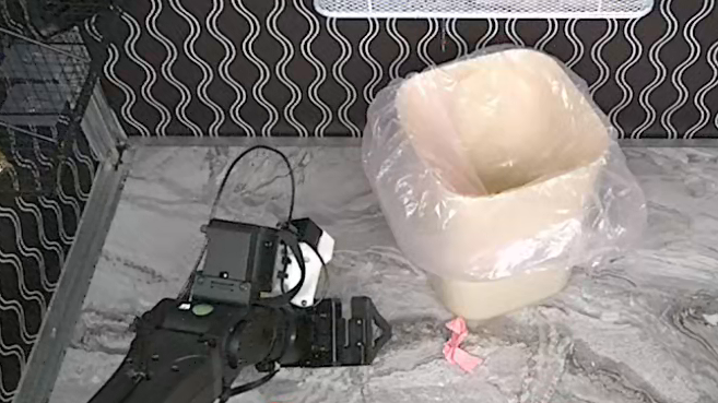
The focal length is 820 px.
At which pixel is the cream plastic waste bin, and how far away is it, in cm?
(507, 153), 107.3 cm
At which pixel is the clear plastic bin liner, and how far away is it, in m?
(485, 169), 1.066 m
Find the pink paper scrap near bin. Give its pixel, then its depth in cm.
(458, 351), 98.7 cm
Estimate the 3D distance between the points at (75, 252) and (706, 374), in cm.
87.9
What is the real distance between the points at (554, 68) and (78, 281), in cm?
70.2
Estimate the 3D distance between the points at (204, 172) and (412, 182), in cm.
47.7
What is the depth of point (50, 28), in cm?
93.9
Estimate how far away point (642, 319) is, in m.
1.038
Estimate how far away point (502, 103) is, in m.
0.988
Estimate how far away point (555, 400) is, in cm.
97.0
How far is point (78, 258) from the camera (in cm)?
115.9
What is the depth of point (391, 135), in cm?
88.0
